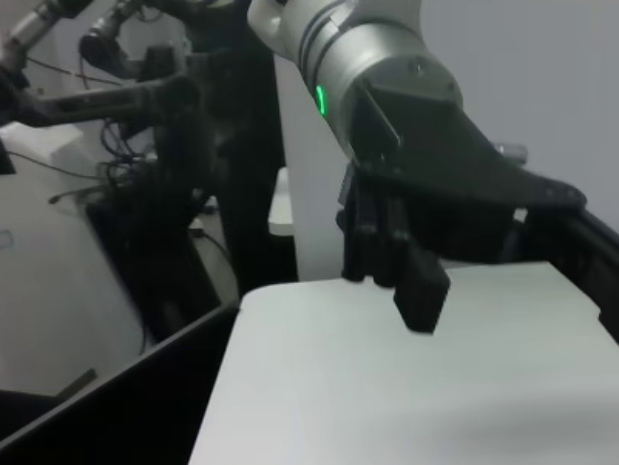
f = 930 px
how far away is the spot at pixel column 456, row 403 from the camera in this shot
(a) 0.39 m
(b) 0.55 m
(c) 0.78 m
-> b
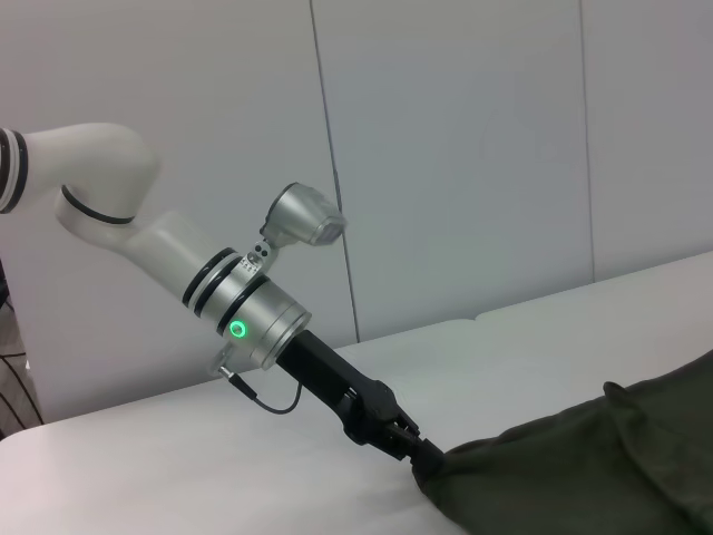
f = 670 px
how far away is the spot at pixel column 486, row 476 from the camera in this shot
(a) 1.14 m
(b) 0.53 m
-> b
